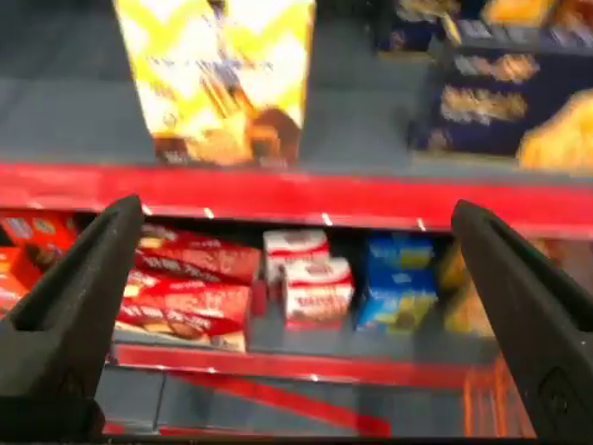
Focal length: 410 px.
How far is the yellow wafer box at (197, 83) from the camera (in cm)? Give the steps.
Physical size ≈ 11.3 cm
Edge pixels: (135, 83), (307, 83)
Apparent size = 307 − 135 = 172 px
Distance = focal length × physical size ÷ apparent size = 410 × 11.3 ÷ 172 = 26.9 cm
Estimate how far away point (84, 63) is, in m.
0.429
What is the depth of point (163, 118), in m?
0.288
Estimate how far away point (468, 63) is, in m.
0.280
